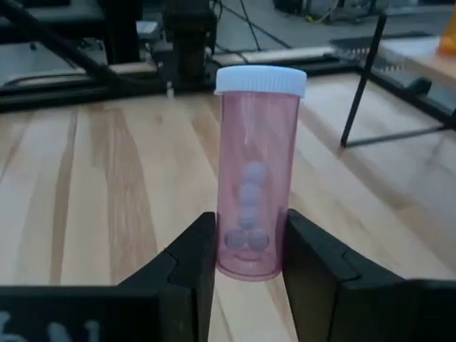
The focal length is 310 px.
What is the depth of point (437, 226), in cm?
33.2
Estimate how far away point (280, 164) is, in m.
0.09
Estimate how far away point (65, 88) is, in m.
0.56
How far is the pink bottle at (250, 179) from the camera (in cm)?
9.0
